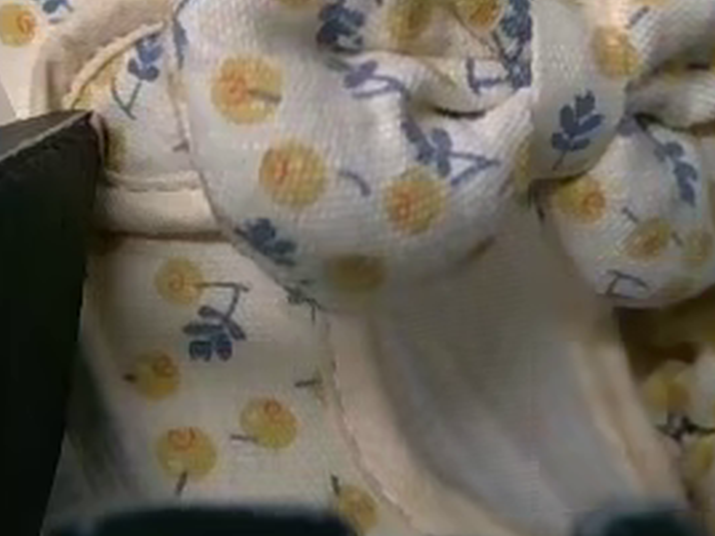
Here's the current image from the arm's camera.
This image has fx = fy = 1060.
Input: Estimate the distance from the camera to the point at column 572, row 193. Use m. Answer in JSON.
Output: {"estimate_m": 0.102}
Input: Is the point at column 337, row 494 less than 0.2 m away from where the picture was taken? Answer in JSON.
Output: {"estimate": true}
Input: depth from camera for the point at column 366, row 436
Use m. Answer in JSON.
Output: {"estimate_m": 0.105}
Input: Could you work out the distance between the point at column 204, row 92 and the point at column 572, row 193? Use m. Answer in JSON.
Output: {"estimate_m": 0.038}
